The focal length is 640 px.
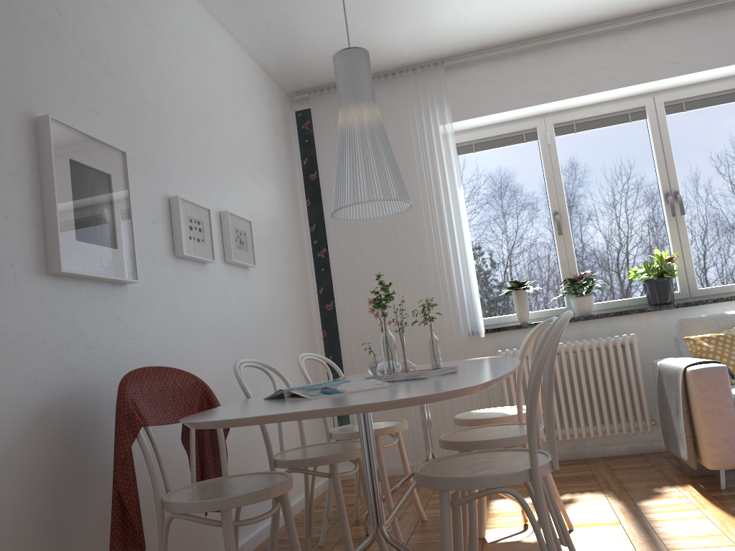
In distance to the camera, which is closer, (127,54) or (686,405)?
(127,54)

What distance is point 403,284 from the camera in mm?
4520

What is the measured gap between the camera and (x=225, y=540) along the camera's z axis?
182 centimetres

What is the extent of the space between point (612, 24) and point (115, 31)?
329cm

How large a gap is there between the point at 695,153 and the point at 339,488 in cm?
361

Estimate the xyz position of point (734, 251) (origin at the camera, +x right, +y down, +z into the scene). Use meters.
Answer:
(2.52, -0.24, 4.36)

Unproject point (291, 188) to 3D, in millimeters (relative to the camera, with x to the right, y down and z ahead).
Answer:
(-553, -711, 4604)

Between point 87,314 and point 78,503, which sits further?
point 87,314

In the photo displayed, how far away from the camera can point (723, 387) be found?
3060mm

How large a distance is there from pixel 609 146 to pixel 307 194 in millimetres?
2242

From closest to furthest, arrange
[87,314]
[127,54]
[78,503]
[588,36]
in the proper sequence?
1. [78,503]
2. [87,314]
3. [127,54]
4. [588,36]

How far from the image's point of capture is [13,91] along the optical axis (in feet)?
6.58

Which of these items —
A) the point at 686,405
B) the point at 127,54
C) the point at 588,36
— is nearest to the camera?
the point at 127,54

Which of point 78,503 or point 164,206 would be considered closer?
point 78,503

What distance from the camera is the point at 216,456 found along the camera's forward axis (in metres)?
2.33

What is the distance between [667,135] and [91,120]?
3.81 meters

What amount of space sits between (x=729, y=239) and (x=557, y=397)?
63.7 inches

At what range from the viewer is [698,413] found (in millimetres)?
3098

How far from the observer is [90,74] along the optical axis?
7.94ft

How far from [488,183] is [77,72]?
3139 millimetres

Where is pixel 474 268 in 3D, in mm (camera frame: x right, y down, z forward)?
(744, -125, 4440)

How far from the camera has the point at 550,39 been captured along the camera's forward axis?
4.42 meters

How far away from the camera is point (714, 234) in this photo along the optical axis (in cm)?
440
